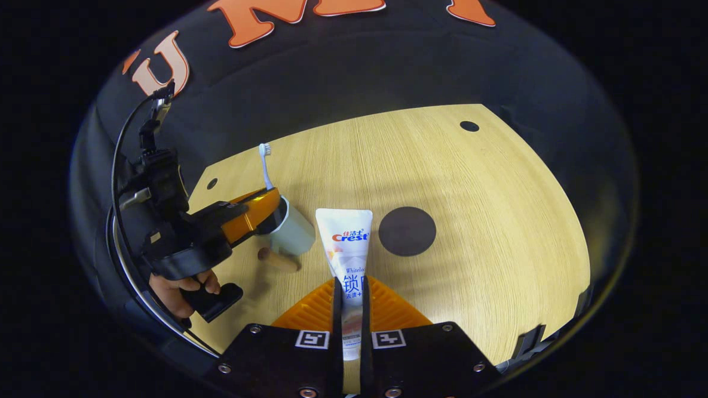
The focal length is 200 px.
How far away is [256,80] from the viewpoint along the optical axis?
0.369m

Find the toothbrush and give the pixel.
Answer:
(264, 151)

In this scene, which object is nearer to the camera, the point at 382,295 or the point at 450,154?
the point at 382,295

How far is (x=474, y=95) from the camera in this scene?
0.438 metres

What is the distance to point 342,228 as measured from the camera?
0.143 m

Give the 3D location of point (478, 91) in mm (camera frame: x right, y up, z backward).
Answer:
(403, 390, -423)

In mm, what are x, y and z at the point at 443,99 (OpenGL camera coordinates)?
(277, 346, -472)

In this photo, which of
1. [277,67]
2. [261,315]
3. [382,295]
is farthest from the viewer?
[277,67]

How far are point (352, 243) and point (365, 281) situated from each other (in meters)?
0.035

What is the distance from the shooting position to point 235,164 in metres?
0.553

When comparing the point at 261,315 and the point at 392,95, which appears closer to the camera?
the point at 261,315

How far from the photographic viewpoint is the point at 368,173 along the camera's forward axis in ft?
1.285

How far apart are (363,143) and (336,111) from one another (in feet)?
0.531

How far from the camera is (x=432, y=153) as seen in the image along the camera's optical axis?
1.254ft

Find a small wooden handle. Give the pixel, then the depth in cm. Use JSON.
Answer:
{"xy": [277, 260], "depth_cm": 24.5}

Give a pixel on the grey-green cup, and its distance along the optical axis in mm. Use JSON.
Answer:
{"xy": [294, 235], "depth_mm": 275}

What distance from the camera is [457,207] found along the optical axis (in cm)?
29.8

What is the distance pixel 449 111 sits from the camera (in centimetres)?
46.8

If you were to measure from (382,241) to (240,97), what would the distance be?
555 millimetres

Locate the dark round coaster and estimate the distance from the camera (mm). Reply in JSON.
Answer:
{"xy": [407, 231], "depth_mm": 296}

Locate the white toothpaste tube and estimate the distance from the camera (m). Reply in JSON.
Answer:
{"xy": [345, 242], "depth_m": 0.140}

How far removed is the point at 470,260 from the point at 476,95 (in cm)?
56.9
